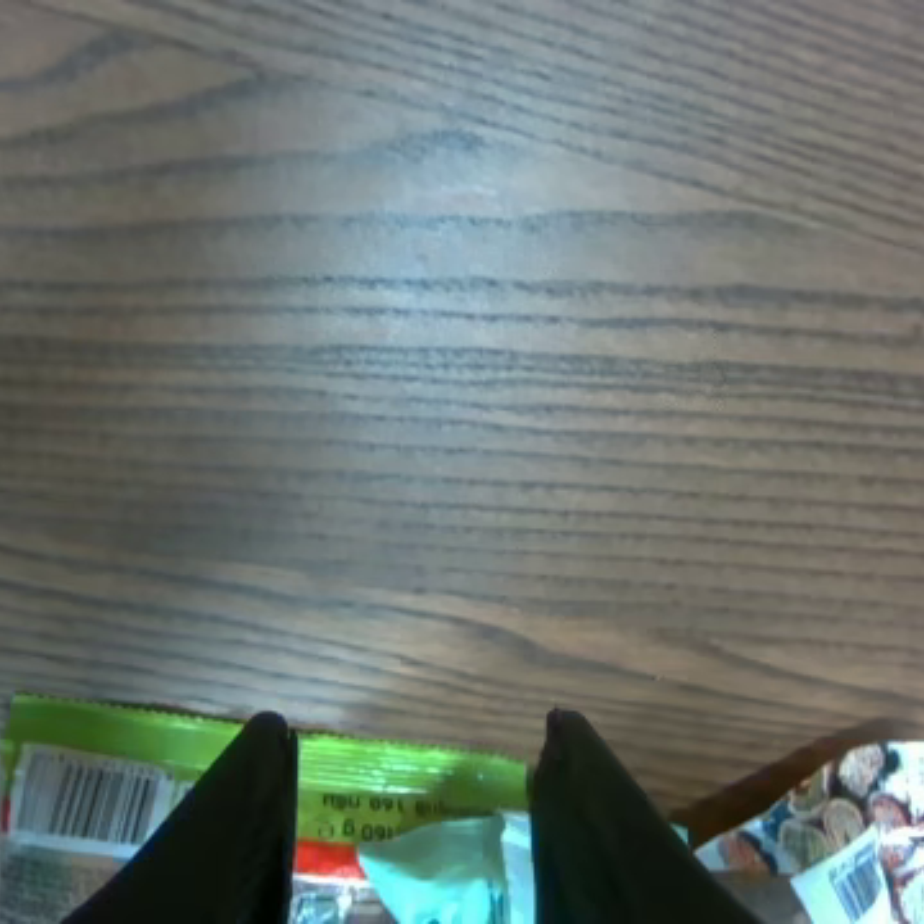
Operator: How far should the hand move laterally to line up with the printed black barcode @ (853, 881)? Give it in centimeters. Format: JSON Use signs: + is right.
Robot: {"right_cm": 13.4}
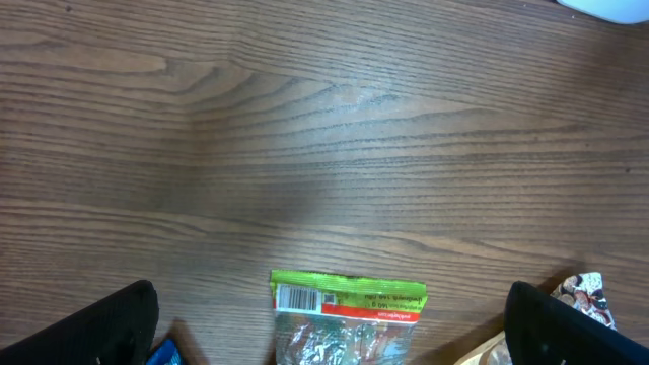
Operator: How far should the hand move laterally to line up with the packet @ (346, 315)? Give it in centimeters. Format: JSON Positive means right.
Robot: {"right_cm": 1.8}
